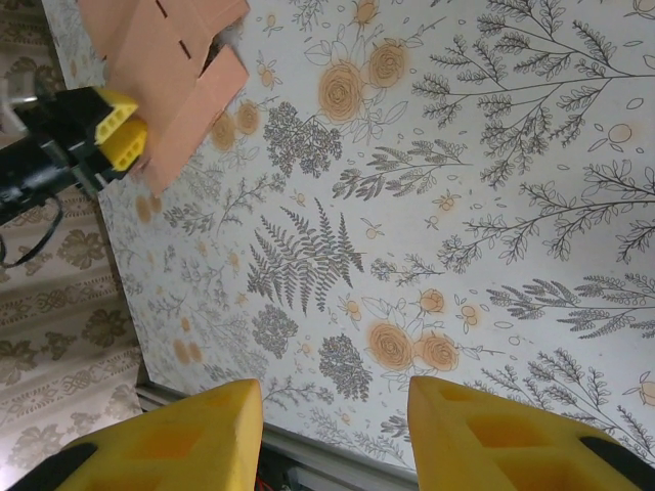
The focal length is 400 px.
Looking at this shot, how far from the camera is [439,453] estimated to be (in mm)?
70

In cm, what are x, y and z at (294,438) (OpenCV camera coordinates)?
(-4.0, 21.0, 43.3)

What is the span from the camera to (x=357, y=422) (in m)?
0.358

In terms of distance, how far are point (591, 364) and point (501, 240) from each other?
84 millimetres

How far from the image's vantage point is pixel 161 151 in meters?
0.444

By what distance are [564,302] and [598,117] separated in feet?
0.326

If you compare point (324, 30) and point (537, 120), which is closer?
point (537, 120)

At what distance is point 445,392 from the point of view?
0.267 feet

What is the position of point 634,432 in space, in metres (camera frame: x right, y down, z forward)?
(0.166, 0.102, 0.216)

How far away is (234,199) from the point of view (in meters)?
0.397

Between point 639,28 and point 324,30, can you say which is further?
point 324,30

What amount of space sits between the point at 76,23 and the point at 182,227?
1.073 feet

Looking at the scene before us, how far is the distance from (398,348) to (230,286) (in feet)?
0.689

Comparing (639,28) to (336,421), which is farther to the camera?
(336,421)

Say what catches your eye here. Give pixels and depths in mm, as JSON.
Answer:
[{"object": "box", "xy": [169, 61], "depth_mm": 382}]

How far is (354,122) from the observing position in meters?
0.285

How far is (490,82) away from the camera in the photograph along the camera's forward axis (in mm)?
221

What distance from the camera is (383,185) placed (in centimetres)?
28.2
